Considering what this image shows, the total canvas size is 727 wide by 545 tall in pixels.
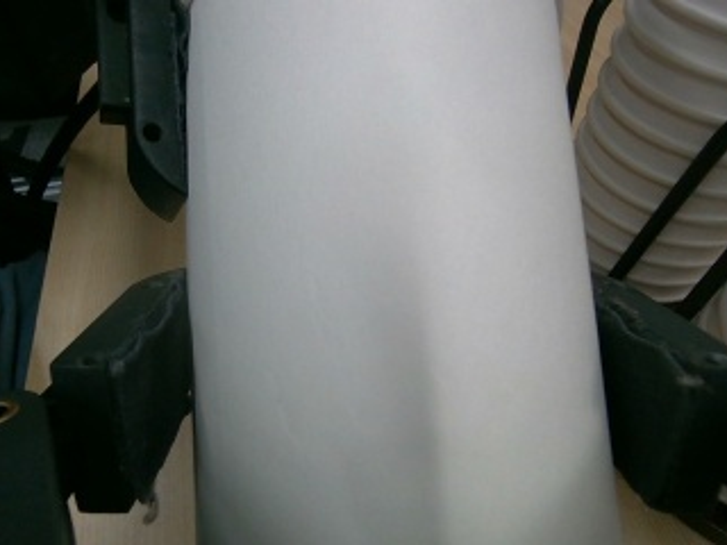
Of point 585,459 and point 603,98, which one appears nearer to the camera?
point 585,459

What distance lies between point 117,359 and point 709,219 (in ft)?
0.711

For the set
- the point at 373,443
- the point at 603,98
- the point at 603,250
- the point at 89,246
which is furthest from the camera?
the point at 89,246

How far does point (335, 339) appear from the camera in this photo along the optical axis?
6.6 cm

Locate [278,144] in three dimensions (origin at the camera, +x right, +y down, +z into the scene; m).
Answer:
(-0.012, -0.019, 0.071)

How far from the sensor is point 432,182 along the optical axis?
6.9cm

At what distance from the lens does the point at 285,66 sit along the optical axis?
2.81 inches

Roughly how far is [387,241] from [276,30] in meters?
0.036

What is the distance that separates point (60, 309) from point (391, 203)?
0.251 meters

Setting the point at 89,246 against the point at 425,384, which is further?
the point at 89,246

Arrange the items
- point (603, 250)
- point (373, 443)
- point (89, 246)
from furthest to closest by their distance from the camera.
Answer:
point (89, 246), point (603, 250), point (373, 443)

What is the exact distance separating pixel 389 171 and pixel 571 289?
33mm

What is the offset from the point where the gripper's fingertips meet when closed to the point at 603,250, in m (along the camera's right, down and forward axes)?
(0.109, -0.016, 0.122)

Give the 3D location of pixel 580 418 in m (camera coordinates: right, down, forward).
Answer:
(0.031, 0.021, 0.072)

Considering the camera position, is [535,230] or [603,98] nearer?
[535,230]

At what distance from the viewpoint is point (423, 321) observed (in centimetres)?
6.6

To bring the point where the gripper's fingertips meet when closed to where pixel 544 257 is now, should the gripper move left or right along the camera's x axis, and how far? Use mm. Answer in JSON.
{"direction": "right", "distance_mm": 24}

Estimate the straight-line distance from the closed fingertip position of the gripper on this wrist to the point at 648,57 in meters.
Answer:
0.144

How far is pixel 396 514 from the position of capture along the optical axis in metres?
0.062

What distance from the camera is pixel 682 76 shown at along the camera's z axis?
0.170 meters

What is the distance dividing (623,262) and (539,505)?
0.615 feet

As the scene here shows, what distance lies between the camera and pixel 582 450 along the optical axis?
0.232 ft

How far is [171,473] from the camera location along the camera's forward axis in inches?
8.08

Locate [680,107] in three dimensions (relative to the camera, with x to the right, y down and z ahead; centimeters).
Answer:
(10.9, -5.7, 17.5)

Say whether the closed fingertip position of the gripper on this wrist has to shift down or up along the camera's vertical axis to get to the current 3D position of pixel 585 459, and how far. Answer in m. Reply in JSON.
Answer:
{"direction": "down", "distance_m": 0.020}

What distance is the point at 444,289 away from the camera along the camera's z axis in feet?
0.219

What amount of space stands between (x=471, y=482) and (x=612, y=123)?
7.38 inches
